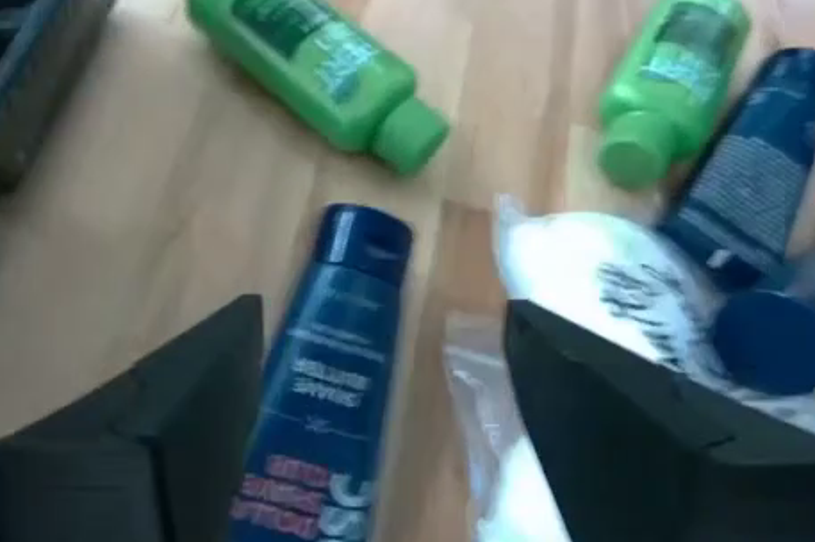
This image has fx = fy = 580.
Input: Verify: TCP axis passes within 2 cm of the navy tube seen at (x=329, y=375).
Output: no
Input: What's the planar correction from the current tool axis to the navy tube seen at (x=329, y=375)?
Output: 0.4 in to the left and 1.1 in down
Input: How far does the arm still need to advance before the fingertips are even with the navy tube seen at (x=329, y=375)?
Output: 1.2 in
